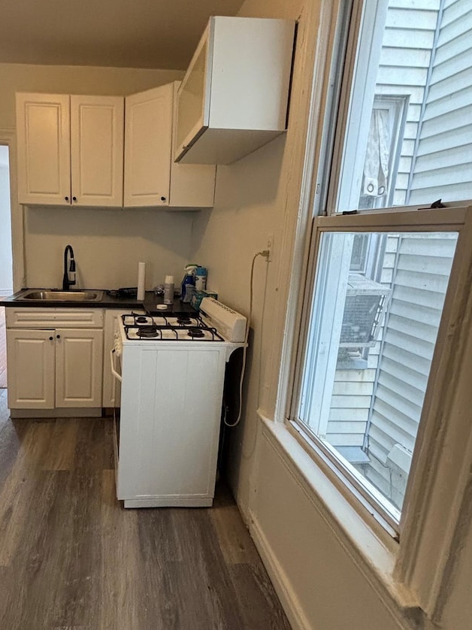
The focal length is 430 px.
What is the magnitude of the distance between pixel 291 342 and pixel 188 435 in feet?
2.57

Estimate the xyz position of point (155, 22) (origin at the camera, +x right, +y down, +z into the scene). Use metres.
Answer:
(-0.47, -1.71, 2.49)

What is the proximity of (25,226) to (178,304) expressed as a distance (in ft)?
4.71

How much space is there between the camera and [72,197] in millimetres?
3109

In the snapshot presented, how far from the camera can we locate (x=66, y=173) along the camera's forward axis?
3.07 meters

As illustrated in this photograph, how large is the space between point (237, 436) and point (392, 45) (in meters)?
1.87

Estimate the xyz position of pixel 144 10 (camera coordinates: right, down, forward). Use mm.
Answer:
(-506, -1683, 2362)

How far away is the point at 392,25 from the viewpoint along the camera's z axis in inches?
51.9

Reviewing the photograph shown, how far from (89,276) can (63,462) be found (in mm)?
1577

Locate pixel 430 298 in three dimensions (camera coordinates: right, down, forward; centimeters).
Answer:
(50, -4, 109)

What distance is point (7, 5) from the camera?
2396 mm

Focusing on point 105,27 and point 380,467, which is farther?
point 105,27

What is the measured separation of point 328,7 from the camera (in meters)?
1.48

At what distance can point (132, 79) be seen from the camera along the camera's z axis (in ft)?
10.8

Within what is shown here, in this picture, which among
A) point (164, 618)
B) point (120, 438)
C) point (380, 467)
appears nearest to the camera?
point (380, 467)

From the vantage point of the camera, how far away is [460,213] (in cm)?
95

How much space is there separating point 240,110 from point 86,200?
5.91 ft

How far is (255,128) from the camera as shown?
1.74m

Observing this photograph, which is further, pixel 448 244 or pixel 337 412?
pixel 337 412

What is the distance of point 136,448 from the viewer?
210 cm

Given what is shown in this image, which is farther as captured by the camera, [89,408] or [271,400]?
[89,408]

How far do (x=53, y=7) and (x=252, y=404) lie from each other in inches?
96.6

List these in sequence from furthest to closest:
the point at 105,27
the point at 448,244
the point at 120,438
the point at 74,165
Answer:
the point at 74,165, the point at 105,27, the point at 120,438, the point at 448,244
